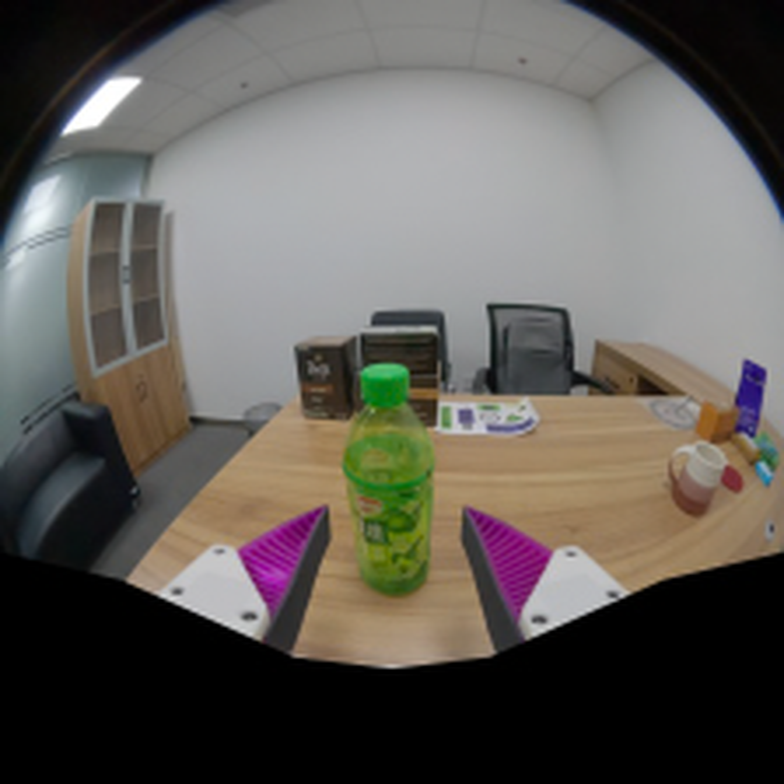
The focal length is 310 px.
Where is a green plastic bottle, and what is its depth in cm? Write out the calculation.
Location: (386, 460)
Opposite edges: (348, 479), (432, 479)
Size in pixels = 432 - 348 = 84 px
Physical size ≈ 5.4 cm
Distance = focal length × physical size / size in pixels = 310 × 5.4 / 84 = 19.9 cm
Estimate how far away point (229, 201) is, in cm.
152.3
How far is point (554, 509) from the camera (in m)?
0.32
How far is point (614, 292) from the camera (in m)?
1.40
